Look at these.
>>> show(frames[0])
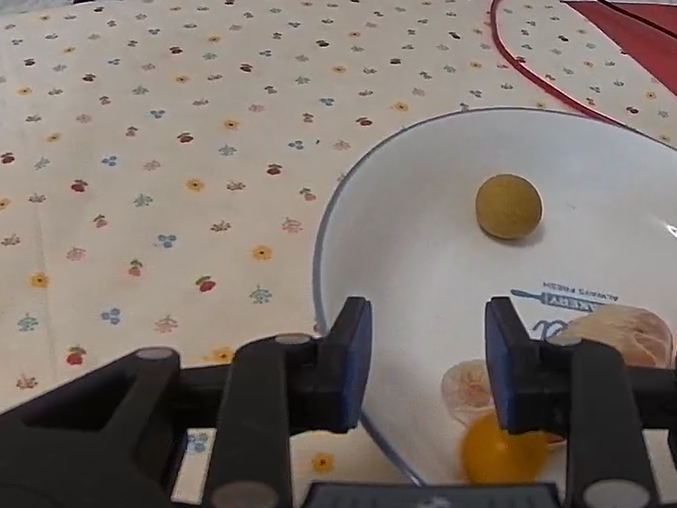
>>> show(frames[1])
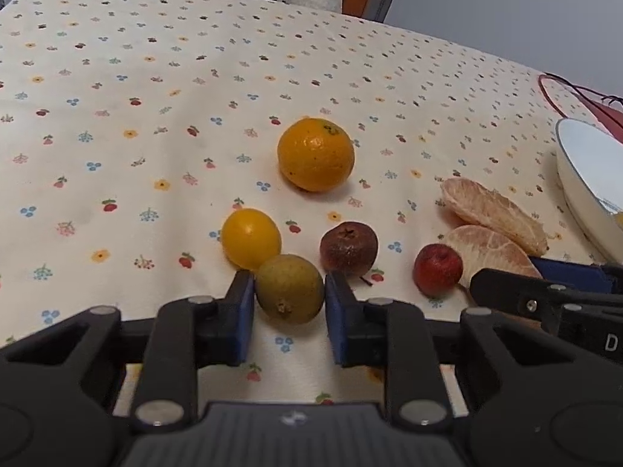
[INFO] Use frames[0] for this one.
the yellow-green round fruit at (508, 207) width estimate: 1 inch
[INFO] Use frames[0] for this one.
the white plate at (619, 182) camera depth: 11 inches
